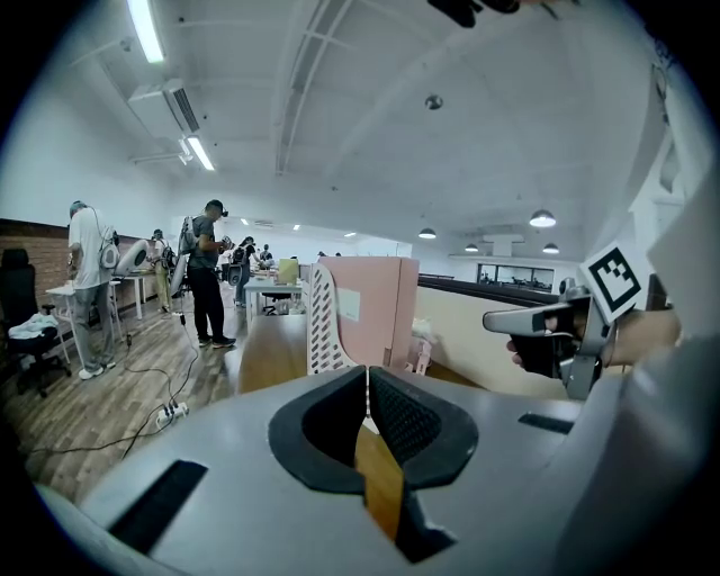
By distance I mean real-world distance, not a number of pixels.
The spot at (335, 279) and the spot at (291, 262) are 2.03 meters apart.
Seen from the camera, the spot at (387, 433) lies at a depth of 0.08 meters.
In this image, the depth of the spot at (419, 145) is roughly 2.67 meters.
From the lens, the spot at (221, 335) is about 1.79 meters away.
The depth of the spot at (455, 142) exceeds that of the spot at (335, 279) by 2.03 meters.
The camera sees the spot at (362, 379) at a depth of 0.10 meters.
